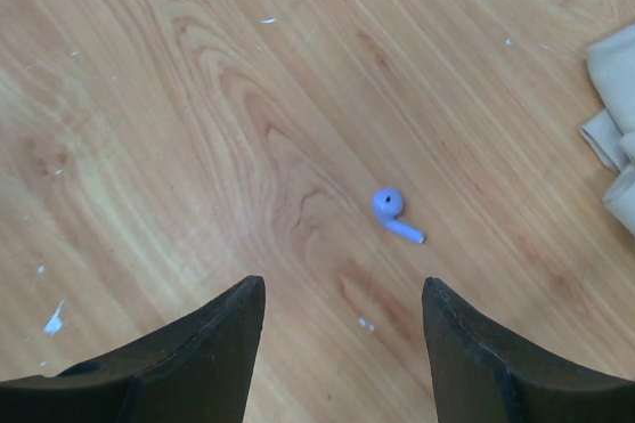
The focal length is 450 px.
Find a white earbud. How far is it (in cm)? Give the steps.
Pixel: (385, 200)
Edge pixels: (379, 189), (408, 240)
Size in pixels = √((408 − 379)² + (240 − 189)²) = 59 px
Actual size ≈ 2.9 cm
Distance = focal length × actual size / size in pixels = 450 × 2.9 / 59 = 22.1 cm
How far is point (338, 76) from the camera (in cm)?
23.0
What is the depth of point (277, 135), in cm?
22.9
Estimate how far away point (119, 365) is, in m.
0.08
